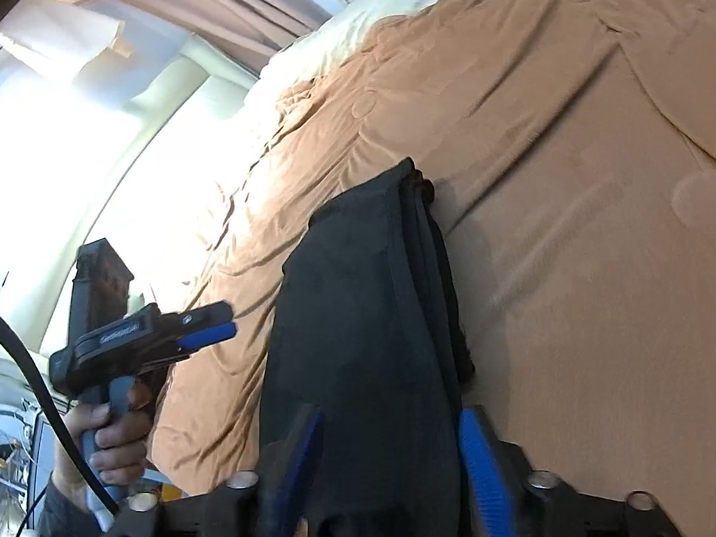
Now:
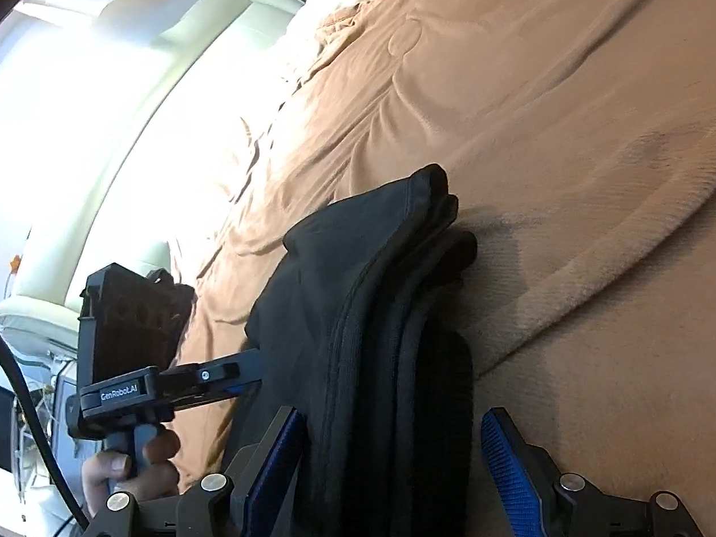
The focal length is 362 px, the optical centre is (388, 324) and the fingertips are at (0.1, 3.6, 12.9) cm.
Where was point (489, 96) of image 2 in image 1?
[429, 130]
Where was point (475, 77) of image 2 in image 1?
[418, 124]
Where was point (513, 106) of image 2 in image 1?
[441, 134]
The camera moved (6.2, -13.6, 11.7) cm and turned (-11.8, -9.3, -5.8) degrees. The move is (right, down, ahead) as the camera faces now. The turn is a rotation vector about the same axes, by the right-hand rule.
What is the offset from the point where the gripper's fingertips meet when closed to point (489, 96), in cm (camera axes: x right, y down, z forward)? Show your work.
In image 1: (429, 130)
Lens distortion: noticeable, but triangulation still works here
Corrected for the turn = (429, 130) rotated by (11.8, 9.3, 5.8) degrees = (529, 19)
Shift in y = 19 - 96 = -77 px
Pixels from centre = 19 - 324 = -305 px
Depth = (focal length * move down - pixels from centre * move ahead) / shift = (362 * (-13.6) - (-305) * 11.7) / (-77) = (-4923.2 - (-3568.5)) / (-77) = -1354.7 / (-77) = 17.6 cm
Right of the camera ≈ 6.0 cm
Down from the camera ≈ -13.5 cm
From the fingertips = (right, down, depth) - fingertips = (6.0, -13.5, 17.6) - (0.1, 3.6, 12.9) = (5.9, -17.1, 4.7) cm
Between the fingers? no
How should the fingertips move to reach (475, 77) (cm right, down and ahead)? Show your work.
In image 1: (418, 124)
Lens distortion: noticeable, but triangulation still works here
Corrected for the turn = (418, 124) rotated by (11.8, 9.3, 5.8) degrees = (517, 11)
Shift in y = 11 - 77 = -66 px
Pixels from centre = 11 - 324 = -313 px
Depth = (focal length * move down - pixels from centre * move ahead) / shift = (362 * (-13.6) - (-313) * 11.7) / (-66) = (-4923.2 - (-3662.1)) / (-66) = -1261.1 / (-66) = 19.1 cm
Right of the camera ≈ 5.7 cm
Down from the camera ≈ -16.1 cm
From the fingertips = (right, down, depth) - fingertips = (5.7, -16.1, 19.1) - (0.1, 3.6, 12.9) = (5.6, -19.7, 6.2) cm
Between the fingers? no
